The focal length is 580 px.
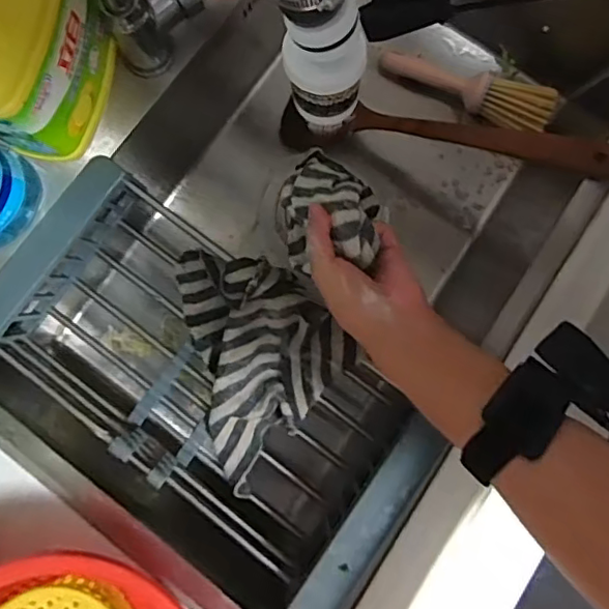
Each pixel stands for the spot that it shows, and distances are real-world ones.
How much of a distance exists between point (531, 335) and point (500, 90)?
31.0 cm

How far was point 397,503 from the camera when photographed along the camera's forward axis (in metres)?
0.519

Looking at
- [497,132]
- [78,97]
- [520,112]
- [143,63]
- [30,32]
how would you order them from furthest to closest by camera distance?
[520,112] > [497,132] > [143,63] > [78,97] > [30,32]

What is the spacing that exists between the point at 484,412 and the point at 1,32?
0.361 meters

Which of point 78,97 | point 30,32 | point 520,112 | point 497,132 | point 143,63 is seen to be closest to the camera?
point 30,32

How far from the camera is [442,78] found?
678 millimetres

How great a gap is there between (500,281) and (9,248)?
58.8 centimetres

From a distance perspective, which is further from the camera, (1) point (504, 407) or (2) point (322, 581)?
(2) point (322, 581)

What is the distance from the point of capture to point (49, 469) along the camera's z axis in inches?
19.88

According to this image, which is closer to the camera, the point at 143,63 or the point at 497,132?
the point at 143,63

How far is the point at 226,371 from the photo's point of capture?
1.823 feet

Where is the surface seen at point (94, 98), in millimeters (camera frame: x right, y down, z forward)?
(-172, -168, 442)

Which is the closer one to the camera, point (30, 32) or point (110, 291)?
point (30, 32)

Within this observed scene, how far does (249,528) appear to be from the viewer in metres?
0.570

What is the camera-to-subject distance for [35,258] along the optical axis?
1.678 ft

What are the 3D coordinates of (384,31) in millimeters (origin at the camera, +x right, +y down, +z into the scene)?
(61, -206, 402)

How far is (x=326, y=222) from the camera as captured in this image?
427mm

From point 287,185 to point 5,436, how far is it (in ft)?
1.002

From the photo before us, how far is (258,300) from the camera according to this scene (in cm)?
52.1

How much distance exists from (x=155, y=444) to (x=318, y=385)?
0.159 m

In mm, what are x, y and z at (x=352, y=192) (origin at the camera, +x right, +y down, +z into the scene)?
(38, -91, 449)

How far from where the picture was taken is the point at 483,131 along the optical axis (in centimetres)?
55.2

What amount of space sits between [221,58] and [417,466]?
55.7 cm
